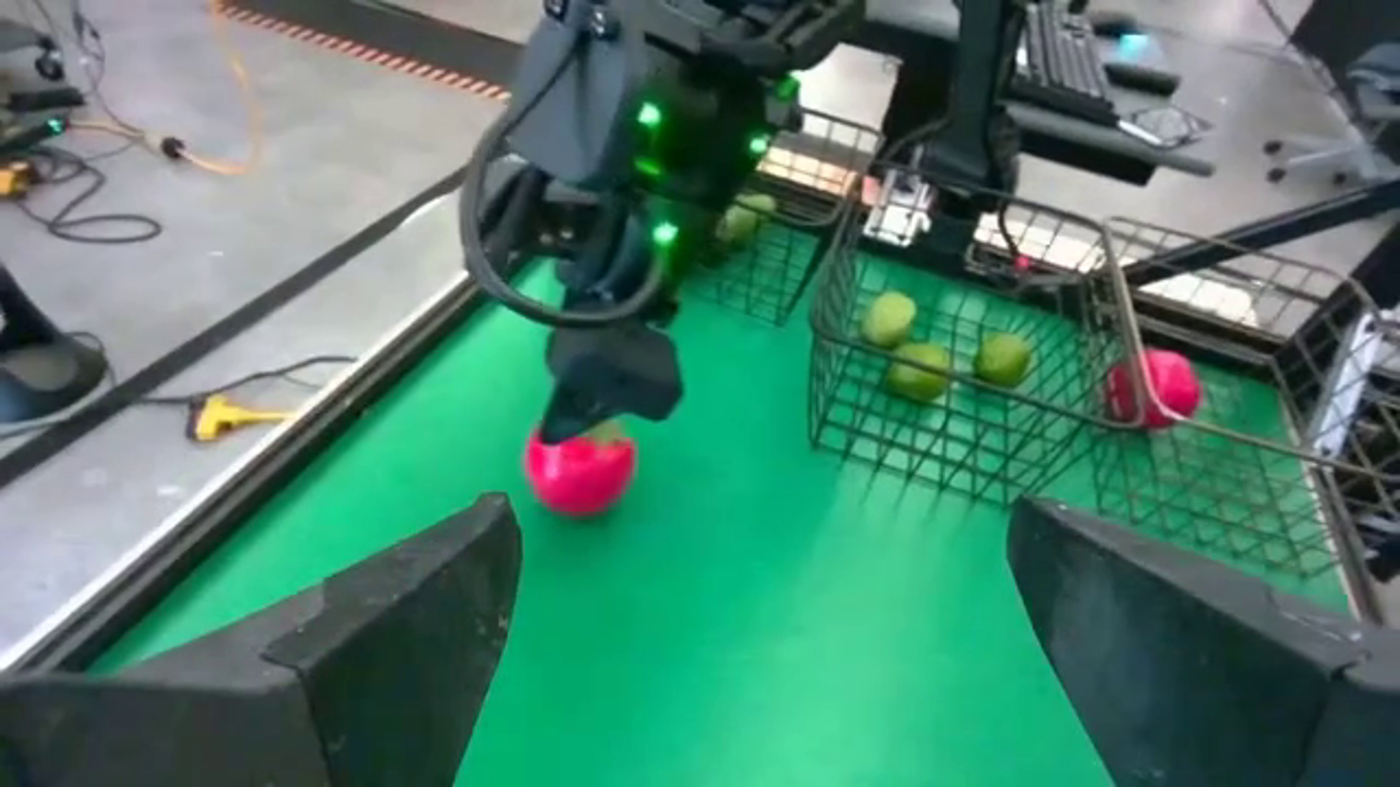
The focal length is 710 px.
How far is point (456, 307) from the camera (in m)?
0.59
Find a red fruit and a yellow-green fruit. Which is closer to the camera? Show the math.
Red fruit: pixel (580, 471), depth ~ 43.6 cm
Yellow-green fruit: pixel (915, 379), depth ~ 59.7 cm
Depths: 43.6 < 59.7
Closer: red fruit
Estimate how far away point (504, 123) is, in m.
0.27
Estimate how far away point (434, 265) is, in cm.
208.1
